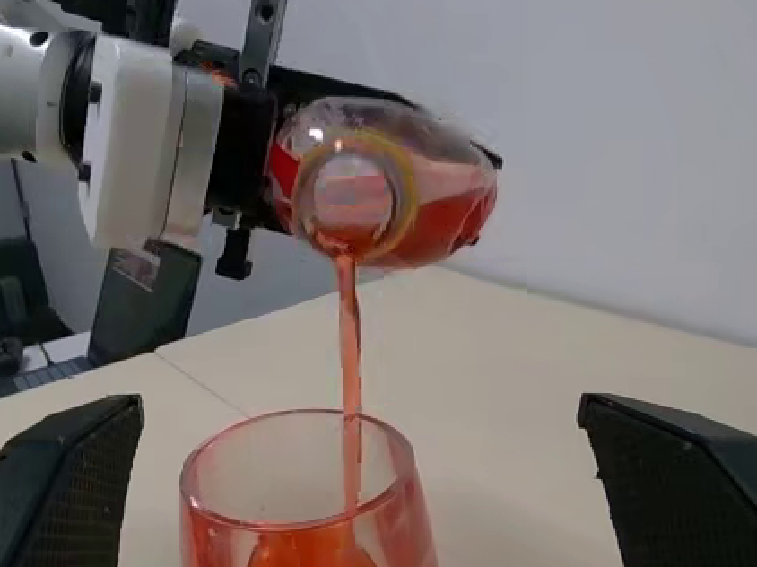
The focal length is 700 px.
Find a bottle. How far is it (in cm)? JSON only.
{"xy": [379, 185], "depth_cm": 17.9}
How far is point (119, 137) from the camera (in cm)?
17.2
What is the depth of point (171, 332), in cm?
89.0
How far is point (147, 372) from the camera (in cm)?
69.9
